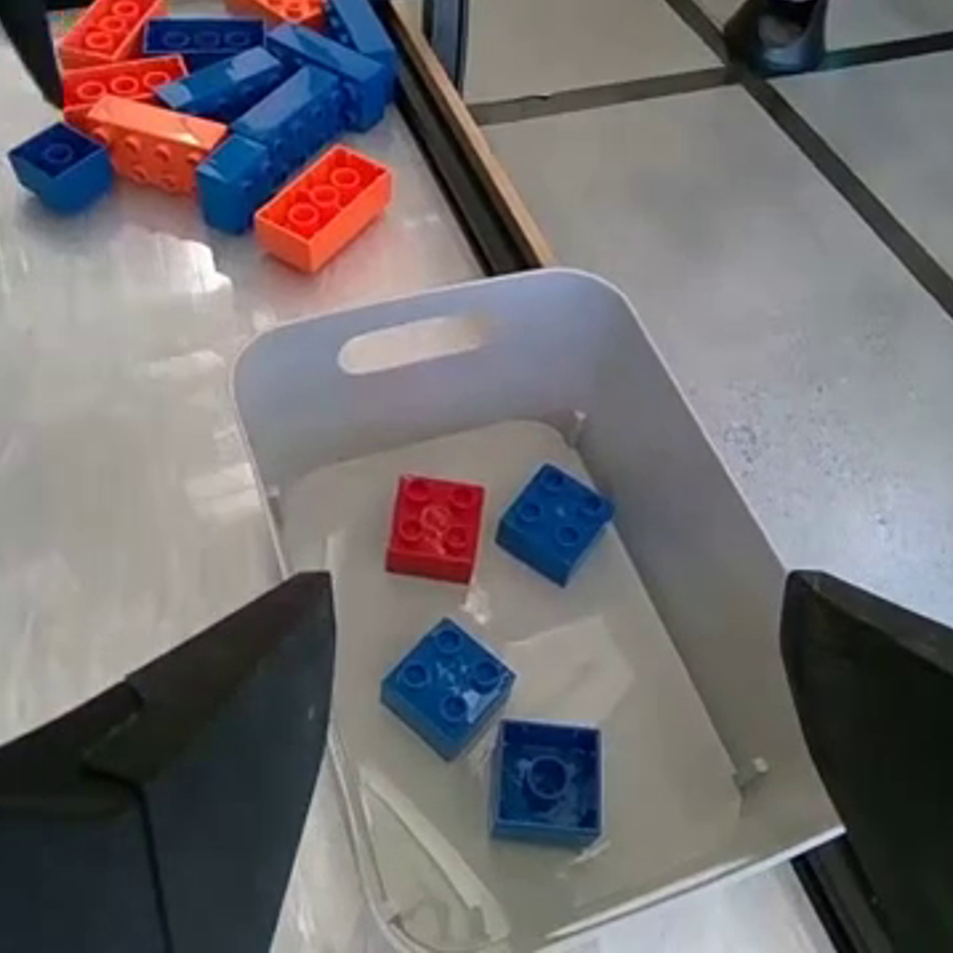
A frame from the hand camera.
Input: How far to the side of the end effector does the white tray seen at (472, 381) lie?
Output: Looks like 10 mm left.
Input: Side offset from my fingertips to the blue block seen at (448, 685)?
Output: Estimate: 17 mm left.
Input: How much more forward travel do the fingers need to be level with the blue block seen at (448, 685)?
Output: Estimated 141 mm.
Input: Estimate the vertical offset, in the gripper's frame, from the end-effector axis to the blue block seen at (448, 685).
Output: Roughly 106 mm down.
